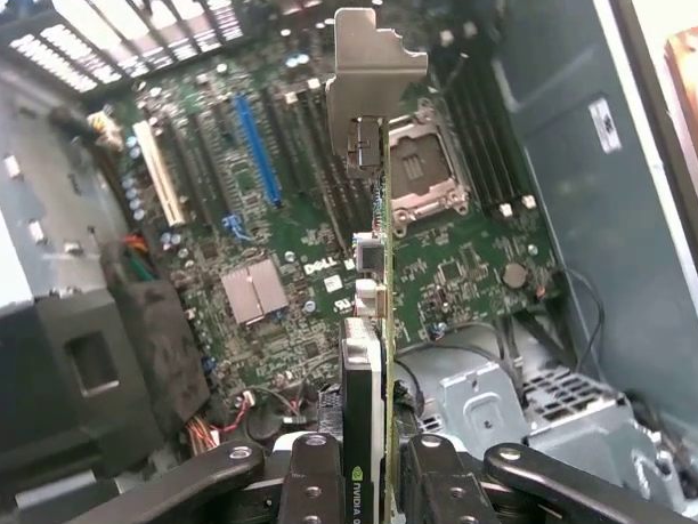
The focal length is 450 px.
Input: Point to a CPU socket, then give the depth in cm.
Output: column 418, row 162, 37.5 cm
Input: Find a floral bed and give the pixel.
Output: Not in frame
